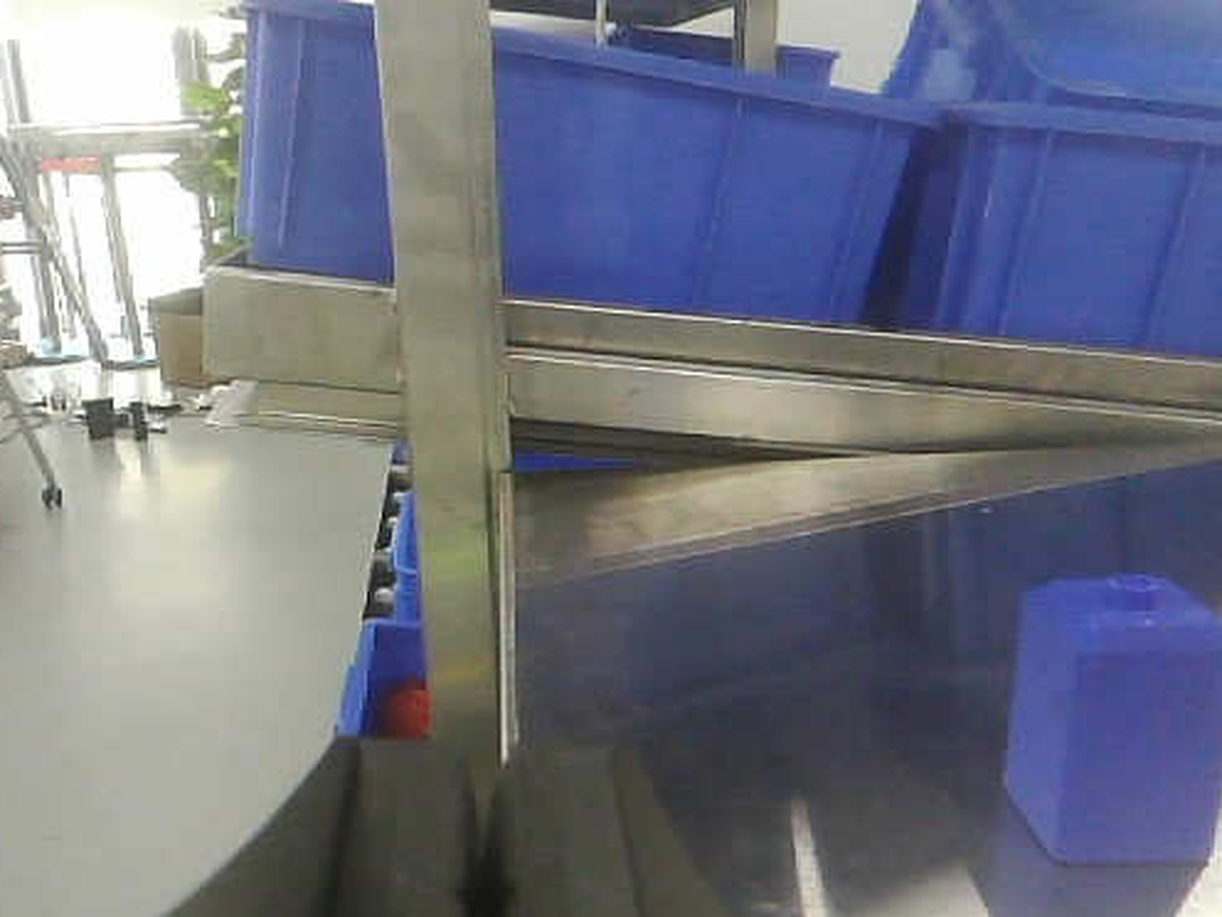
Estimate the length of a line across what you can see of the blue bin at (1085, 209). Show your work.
Actual span ≈ 14.3 cm
Edge pixels: (1073, 341), (1094, 112)
Span in the image = √((1094 - 1073)² + (341 - 112)²) = 230 px
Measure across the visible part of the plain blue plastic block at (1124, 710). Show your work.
Actual span ≈ 8.1 cm
Edge pixels: (1106, 862), (1141, 578)
Span in the image = √((1141 - 1106)² + (862 - 578)²) = 286 px
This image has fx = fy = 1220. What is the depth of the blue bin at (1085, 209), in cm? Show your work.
Distance from the camera = focal length · actual span / span in the image = 1220 · 14.3 / 230 = 75.9 cm
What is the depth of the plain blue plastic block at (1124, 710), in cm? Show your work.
Distance from the camera = focal length · actual span / span in the image = 1220 · 8.1 / 286 = 34.6 cm
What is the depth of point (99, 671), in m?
2.193
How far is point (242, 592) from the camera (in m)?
2.510
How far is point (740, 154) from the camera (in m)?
0.817
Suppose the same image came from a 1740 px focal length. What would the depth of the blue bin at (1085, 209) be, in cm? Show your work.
Distance from the camera = focal length · actual span / span in the image = 1740 · 14.3 / 230 = 108.2 cm
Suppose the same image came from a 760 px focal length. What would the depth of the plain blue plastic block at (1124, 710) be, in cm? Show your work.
Distance from the camera = focal length · actual span / span in the image = 760 · 8.1 / 286 = 21.5 cm
